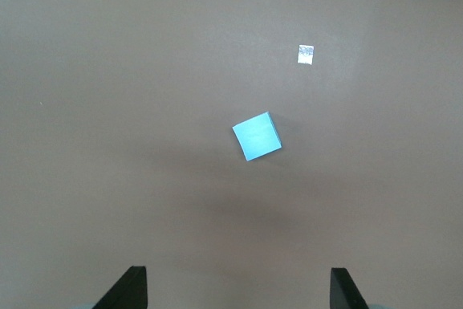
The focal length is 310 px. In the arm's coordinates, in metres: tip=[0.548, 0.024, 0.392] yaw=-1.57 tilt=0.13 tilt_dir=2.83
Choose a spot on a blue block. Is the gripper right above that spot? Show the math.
Blue block: pixel (257, 136)
Going straight down, the gripper lands at: (261, 150)
Error right in the picture ≈ -0.005 m
Error up in the picture ≈ 0.022 m
Picture right, in the arm's axes = (cos(yaw), sin(yaw)) = (cos(-1.57), sin(-1.57)) = (0.001, -1.000)
Picture up, in the arm's axes = (-sin(yaw), cos(yaw)) = (1.000, 0.001)
Move = error right * picture right + error up * picture up = -0.005 * (0.001, -1.000) + 0.022 * (1.000, 0.001) = (0.022, 0.005) m
New position = tip + move = (0.548, 0.024) + (0.022, 0.005) = (0.570, 0.029) m
Length of the move = sqrt(0.022^2 + 0.005^2) = 0.023 m
Lined up (within 0.02 m)? 0.023 >= 0.02, so no
